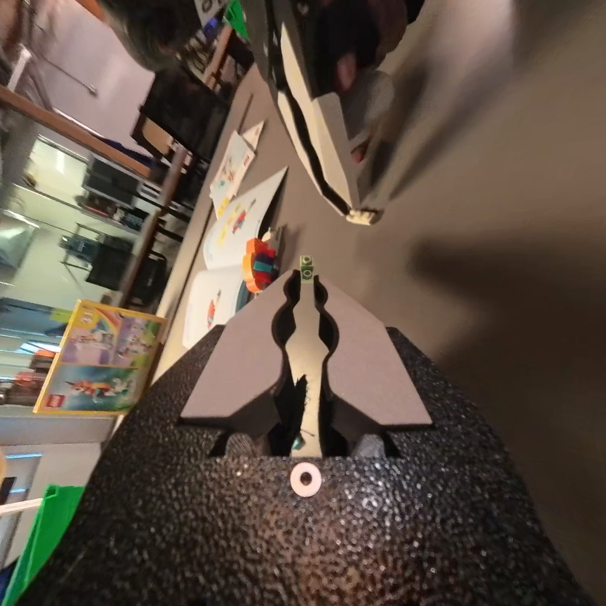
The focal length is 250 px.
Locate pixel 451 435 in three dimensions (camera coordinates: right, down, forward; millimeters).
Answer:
(36, 32, 61)

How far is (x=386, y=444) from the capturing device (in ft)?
0.200

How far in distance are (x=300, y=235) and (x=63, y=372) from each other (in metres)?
0.474

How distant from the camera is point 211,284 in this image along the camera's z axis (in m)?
0.344

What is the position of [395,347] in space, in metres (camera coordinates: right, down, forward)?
(0.032, 0.015, 0.087)

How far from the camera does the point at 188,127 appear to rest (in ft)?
5.865

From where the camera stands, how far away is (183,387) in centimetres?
7.2

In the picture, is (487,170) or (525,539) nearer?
(525,539)

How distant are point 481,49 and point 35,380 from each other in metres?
6.501

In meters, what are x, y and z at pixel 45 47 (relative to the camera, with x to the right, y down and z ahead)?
(-4.431, -4.409, 4.382)

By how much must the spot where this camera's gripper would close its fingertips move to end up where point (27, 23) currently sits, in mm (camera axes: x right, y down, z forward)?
(-3985, -4030, 3531)

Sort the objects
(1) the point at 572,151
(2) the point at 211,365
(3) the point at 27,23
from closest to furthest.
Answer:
(2) the point at 211,365, (1) the point at 572,151, (3) the point at 27,23

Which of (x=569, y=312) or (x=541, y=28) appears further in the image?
(x=541, y=28)

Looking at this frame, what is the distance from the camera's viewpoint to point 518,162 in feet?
0.387

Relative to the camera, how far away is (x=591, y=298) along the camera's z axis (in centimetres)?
8.8

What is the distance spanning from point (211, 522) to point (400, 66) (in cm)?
29.3

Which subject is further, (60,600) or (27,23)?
(27,23)

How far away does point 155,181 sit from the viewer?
4336 mm

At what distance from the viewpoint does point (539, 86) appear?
12.1cm

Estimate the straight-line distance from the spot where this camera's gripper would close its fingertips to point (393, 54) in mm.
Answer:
217

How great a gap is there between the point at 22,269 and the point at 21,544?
4.419 metres

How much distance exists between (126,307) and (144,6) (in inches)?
93.91

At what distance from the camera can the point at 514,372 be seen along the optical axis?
97 mm

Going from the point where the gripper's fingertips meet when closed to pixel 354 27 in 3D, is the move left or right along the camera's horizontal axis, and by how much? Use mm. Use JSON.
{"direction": "right", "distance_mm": 27}

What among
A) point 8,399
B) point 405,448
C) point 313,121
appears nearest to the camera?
point 405,448

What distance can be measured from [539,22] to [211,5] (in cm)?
19.0

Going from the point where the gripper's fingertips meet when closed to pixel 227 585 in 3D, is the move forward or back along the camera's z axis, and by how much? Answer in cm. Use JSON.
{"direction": "back", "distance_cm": 11.4}
